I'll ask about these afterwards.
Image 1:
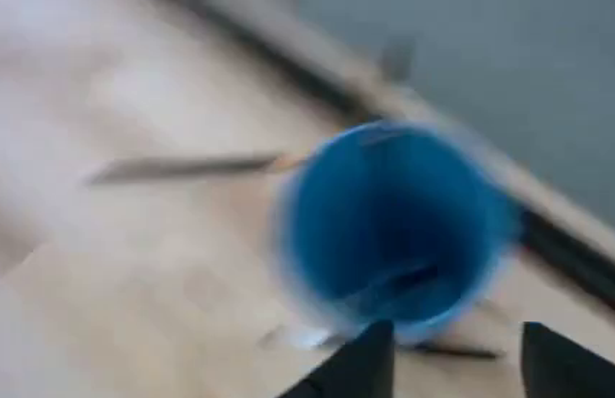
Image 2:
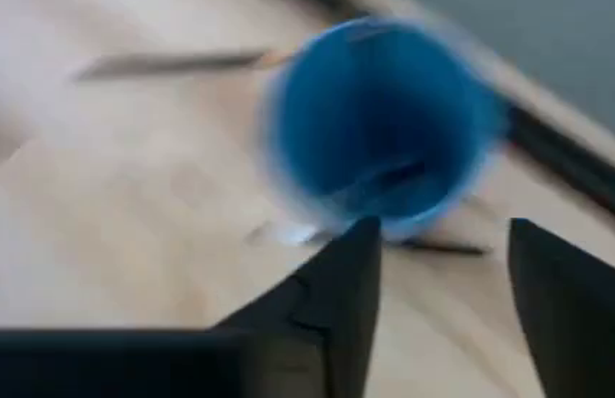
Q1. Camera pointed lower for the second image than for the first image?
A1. yes

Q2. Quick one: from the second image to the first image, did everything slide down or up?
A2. down

